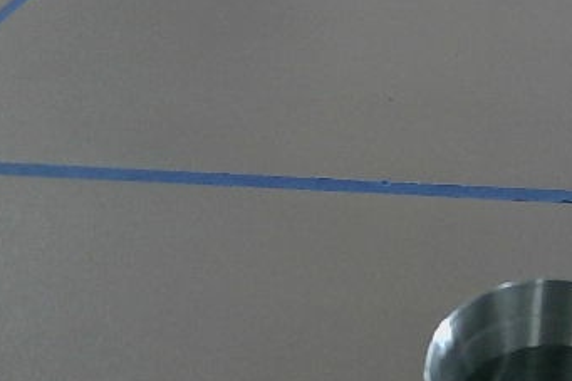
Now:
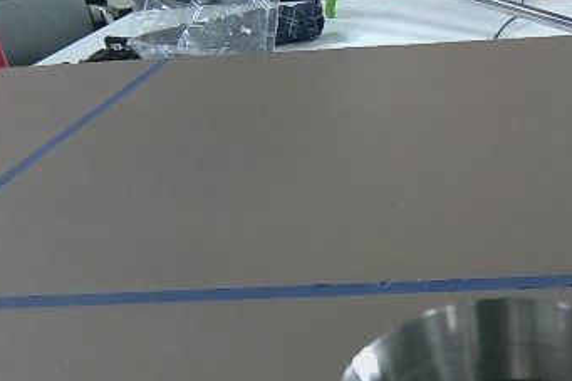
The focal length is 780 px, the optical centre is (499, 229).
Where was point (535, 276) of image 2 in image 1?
[530, 188]
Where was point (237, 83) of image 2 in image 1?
out of view
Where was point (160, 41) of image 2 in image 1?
out of view
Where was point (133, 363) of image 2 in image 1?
[146, 244]
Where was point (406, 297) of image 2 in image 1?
[407, 199]
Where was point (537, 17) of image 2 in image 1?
out of view
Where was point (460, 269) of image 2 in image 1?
[458, 174]
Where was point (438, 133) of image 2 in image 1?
[434, 21]
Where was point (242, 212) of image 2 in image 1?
[239, 91]
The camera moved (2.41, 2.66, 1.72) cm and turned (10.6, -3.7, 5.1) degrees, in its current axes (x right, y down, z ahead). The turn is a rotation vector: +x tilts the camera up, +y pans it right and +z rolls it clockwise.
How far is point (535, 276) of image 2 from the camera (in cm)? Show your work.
In image 1: (530, 188)
Lens distortion: small
Corrected for the turn = (530, 188) rotated by (-10.6, 3.7, -5.1) degrees = (584, 328)
Shift in y = 328 − 276 = 52 px
Pixels from centre = 328 − 229 = 99 px
Depth = (focal length × move down − pixels from centre × move ahead) ÷ shift = (780 × 2.66 − 99 × 1.72) ÷ 52 = (2074.8 − 170.28) ÷ 52 = 1904.52 ÷ 52 = 36.6 cm
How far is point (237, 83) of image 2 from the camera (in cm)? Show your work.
In image 1: out of view, so can't triangulate
Estimated depth ≈ 65.0 cm
